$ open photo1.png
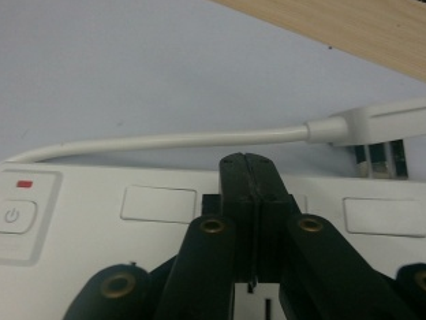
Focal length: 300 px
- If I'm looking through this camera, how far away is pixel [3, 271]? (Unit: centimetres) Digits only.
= 11.2
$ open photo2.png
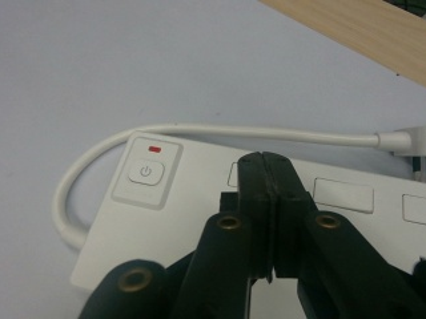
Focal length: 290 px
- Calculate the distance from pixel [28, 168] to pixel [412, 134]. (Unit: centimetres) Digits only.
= 23.1
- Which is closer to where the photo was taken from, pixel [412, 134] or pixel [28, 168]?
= pixel [412, 134]
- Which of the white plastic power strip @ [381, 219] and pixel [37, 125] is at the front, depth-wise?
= white plastic power strip @ [381, 219]
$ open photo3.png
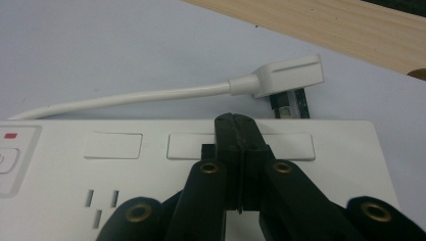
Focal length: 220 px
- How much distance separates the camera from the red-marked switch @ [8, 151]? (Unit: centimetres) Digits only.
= 11.6
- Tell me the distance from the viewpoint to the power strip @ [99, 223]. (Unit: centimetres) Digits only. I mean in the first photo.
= 11.8
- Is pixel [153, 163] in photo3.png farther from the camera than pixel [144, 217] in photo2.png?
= no
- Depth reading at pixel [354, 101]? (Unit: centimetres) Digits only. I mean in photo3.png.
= 14.6
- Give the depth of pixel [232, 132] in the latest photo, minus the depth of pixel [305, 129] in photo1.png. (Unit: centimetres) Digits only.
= -4.3
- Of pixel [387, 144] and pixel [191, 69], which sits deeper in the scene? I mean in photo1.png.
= pixel [191, 69]
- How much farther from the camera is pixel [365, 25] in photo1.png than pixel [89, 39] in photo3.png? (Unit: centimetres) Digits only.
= 3.1
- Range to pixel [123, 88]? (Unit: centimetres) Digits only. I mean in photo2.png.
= 21.7
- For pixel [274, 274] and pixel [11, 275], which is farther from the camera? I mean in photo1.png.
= pixel [11, 275]
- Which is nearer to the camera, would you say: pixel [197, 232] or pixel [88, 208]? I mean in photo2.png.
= pixel [197, 232]
